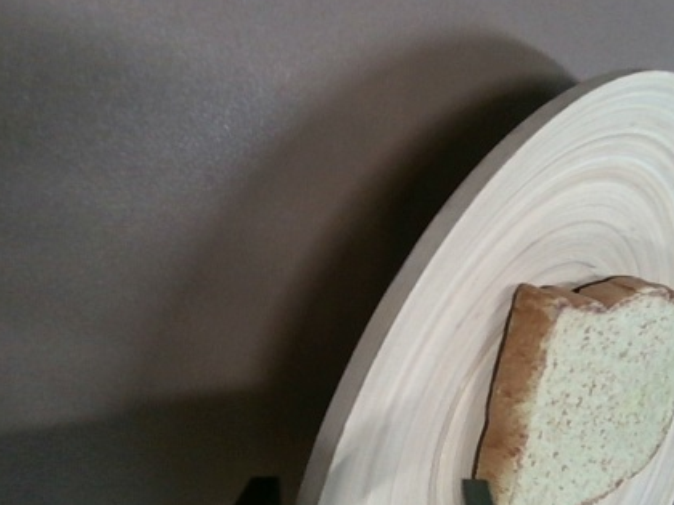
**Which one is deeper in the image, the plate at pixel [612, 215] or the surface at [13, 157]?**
The plate at pixel [612, 215].

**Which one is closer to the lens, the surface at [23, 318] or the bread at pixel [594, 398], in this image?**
The surface at [23, 318].

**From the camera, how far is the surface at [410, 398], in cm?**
About 19.0 cm.

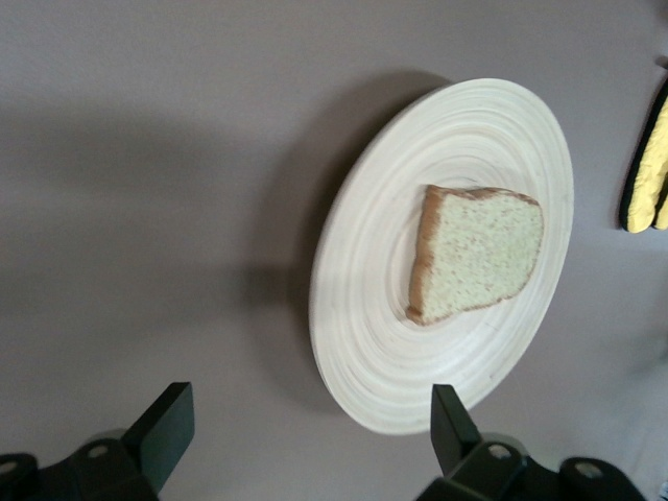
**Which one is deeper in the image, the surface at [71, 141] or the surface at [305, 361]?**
The surface at [305, 361].

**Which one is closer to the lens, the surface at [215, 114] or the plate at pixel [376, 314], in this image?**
The surface at [215, 114].

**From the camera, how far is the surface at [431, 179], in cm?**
About 32.2 cm.

